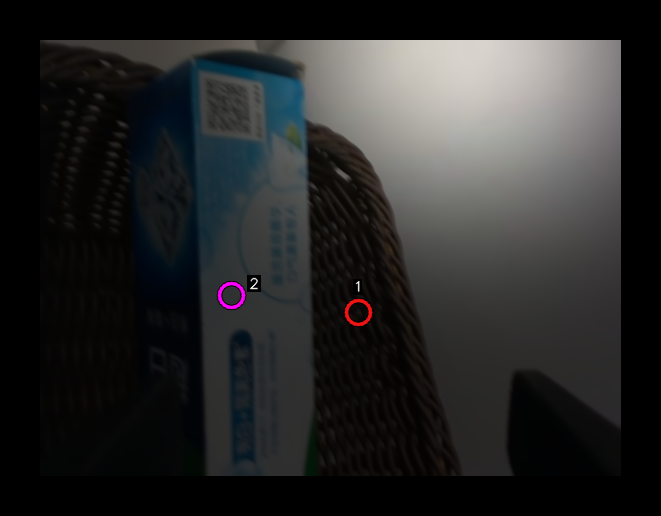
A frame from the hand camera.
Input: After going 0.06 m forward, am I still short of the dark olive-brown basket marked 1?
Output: Yep
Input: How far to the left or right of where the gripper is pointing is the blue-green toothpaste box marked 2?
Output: Left by 0.034 m
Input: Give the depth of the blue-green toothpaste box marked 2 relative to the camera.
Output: 0.163 m
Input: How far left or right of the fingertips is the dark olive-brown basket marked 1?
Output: Right by 0.010 m
